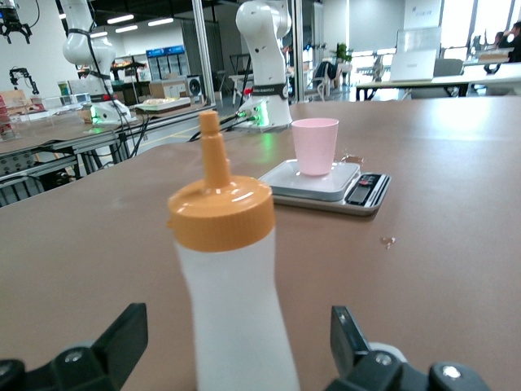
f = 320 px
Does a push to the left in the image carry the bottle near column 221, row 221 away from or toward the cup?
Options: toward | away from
away from
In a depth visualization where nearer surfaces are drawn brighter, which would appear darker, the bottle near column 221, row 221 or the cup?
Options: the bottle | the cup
the cup
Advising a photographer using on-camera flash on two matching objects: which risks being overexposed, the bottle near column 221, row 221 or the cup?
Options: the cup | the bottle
the bottle
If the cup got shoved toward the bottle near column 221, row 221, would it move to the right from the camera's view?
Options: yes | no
no
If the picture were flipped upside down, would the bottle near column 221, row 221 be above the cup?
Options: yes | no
yes
